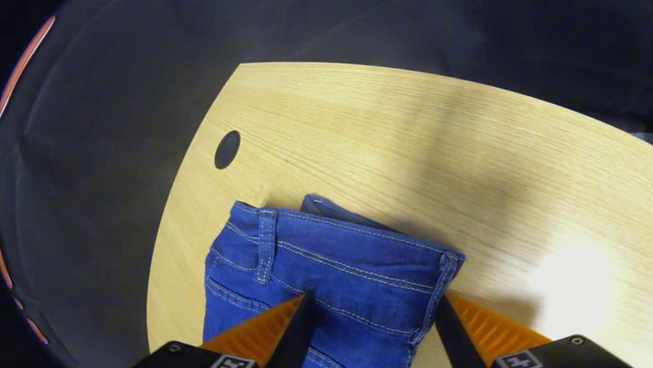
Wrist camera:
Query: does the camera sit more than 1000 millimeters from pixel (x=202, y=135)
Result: No.
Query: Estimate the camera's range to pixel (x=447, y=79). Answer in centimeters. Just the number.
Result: 18.9
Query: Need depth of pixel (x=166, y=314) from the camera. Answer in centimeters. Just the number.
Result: 35.6
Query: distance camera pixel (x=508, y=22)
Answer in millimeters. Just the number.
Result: 364
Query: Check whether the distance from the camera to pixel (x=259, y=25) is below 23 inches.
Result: Yes.
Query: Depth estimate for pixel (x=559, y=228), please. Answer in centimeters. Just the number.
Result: 11.2
